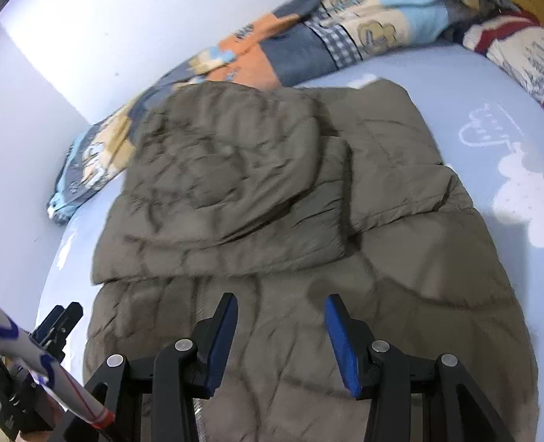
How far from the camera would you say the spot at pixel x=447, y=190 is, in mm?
That's 160 millimeters.
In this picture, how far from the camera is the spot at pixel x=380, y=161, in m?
Roughly 0.191 meters.
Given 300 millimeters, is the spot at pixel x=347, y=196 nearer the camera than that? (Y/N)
Y
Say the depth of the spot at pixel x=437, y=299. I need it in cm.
Maybe 12.7 centimeters.
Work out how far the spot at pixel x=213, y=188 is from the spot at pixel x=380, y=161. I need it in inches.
Roughly 5.8 inches in a straight line.
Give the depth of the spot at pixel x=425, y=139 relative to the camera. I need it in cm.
The camera is 18.5 centimeters from the spot at pixel x=425, y=139.
